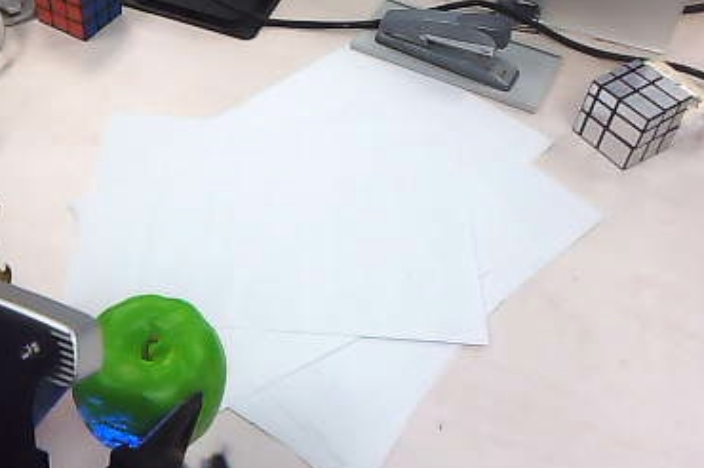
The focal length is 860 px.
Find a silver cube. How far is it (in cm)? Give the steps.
Location: (632, 113)
Edges: (599, 153), (664, 73)
Span in pixels = sqrt((664 - 599)^2 + (153 - 73)^2) = 103 px
Real span ≈ 8.4 cm
Distance from the camera = focal length * real span / span in pixels = 860 * 8.4 / 103 = 70.1 cm
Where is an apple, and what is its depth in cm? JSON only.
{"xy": [153, 366], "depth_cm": 43.2}
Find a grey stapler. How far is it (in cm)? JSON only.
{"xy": [453, 44], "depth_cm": 79.6}
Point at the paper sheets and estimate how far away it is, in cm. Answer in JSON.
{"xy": [360, 206], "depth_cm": 68.2}
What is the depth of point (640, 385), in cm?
58.0
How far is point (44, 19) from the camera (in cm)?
82.8
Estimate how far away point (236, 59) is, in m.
0.810
